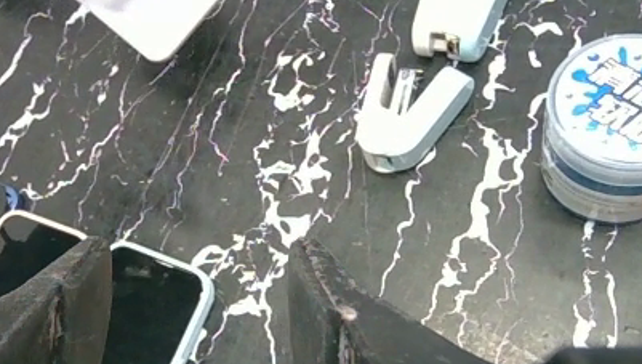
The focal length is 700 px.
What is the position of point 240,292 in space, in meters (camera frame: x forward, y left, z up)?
(0.389, 0.046, -0.062)

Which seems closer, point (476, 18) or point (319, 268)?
point (319, 268)

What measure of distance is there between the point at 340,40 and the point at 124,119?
5.97 inches

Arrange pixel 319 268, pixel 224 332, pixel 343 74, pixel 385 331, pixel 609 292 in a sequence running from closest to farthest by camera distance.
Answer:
1. pixel 385 331
2. pixel 319 268
3. pixel 609 292
4. pixel 224 332
5. pixel 343 74

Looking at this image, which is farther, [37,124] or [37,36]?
[37,36]

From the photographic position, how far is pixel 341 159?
1.332 ft

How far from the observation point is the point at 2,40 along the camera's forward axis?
1.679ft

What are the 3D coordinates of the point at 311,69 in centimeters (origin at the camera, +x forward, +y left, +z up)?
(43.4, 0.7, 7.0)

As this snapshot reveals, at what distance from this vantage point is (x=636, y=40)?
316 millimetres

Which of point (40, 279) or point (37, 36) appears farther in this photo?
point (37, 36)

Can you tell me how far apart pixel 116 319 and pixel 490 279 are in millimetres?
205

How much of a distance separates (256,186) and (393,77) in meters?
0.10

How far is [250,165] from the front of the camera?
41.8 cm

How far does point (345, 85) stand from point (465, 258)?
0.13m

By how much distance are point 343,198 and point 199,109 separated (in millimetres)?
116

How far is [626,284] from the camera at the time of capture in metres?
0.35

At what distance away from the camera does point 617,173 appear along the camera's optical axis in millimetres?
304

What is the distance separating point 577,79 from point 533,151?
7.1 cm

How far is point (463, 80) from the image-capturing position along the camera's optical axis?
0.38 meters

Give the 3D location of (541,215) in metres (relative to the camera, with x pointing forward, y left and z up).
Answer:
(0.368, -0.110, -0.017)

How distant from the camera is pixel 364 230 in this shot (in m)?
0.39

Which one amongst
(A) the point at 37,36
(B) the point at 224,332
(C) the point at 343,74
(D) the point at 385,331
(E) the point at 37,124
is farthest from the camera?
(A) the point at 37,36

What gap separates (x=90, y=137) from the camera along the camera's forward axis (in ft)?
1.50
